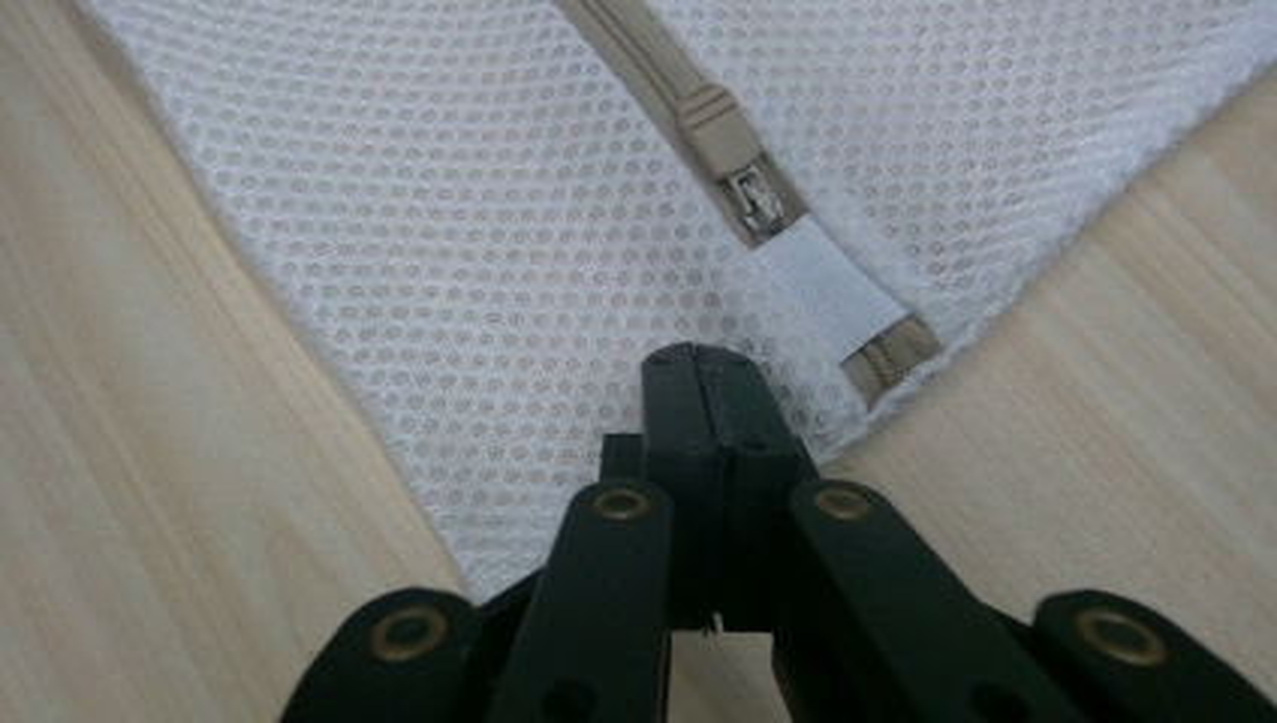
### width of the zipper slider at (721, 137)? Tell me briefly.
The zipper slider at (721, 137) measures 11 mm across.

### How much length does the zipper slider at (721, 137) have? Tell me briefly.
Along its longest axis, the zipper slider at (721, 137) measures 31 mm.

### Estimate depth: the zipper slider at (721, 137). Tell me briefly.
The range from the camera to the zipper slider at (721, 137) is 120 mm.

